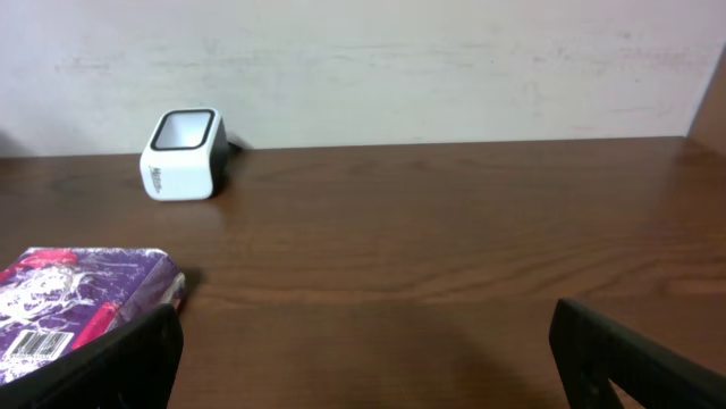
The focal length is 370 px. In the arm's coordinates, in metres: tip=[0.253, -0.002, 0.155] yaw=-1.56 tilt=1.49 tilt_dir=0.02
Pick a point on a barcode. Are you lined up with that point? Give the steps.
Barcode: at (39, 345)
Spot straight below the gripper: below the picture
Error right in the picture ≈ -0.202 m
Error up in the picture ≈ 0.083 m
Picture right, in the arm's axes = (cos(yaw), sin(yaw)) = (cos(-1.56), sin(-1.56)) = (0.011, -1.000)
Picture up, in the arm's axes = (-sin(yaw), cos(yaw)) = (1.000, 0.011)
Move = error right · picture right + error up · picture up = -0.202 · (0.011, -1.000) + 0.083 · (1.000, 0.011) = (0.081, 0.203) m
Target = tip + move = (0.253, -0.002) + (0.081, 0.203) = (0.334, 0.201) m
Length of the move = √(0.081² + 0.203²) = 0.219 m
Lined up (within 0.02 m)? 0.219 ≥ 0.02, so no
